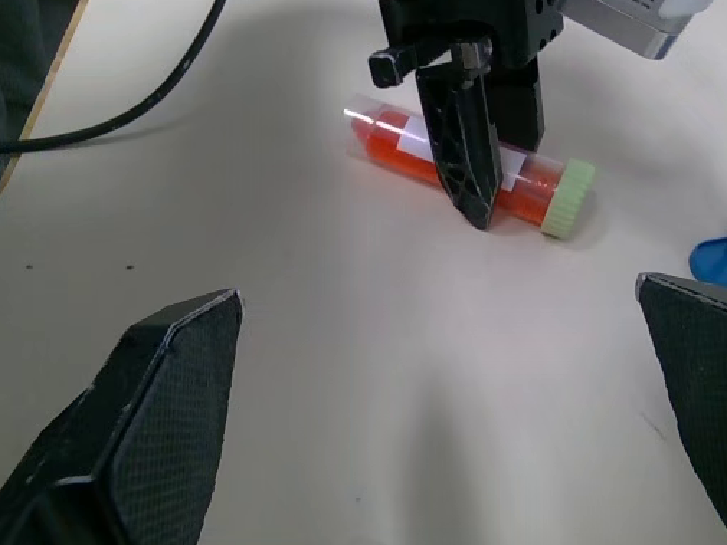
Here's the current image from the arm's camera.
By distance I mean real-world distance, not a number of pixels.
**distance point (411, 322) and point (474, 470)
No need to be exact.**
6 cm

**distance point (386, 534) and point (395, 189)
No need to be exact.**
15 cm

**distance point (435, 436) and point (108, 23)
No need to be exact.**
30 cm

